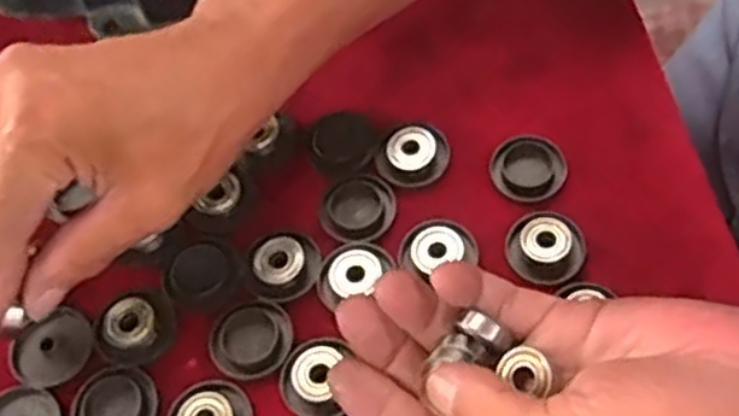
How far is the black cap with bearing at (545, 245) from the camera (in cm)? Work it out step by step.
Edge pixels: (505, 250), (586, 250)
Physical size ~ 3.5 cm
Apparent size = 586 - 505 = 81 px
Focal length ~ 870 px
Distance from the camera = focal length * physical size / apparent size = 870 * 3.5 / 81 = 37.6 cm
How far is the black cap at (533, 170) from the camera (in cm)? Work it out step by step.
Edge pixels: (488, 170), (568, 170)
Physical size ~ 3.6 cm
Apparent size = 568 - 488 = 80 px
Distance from the camera = focal length * physical size / apparent size = 870 * 3.6 / 80 = 39.1 cm
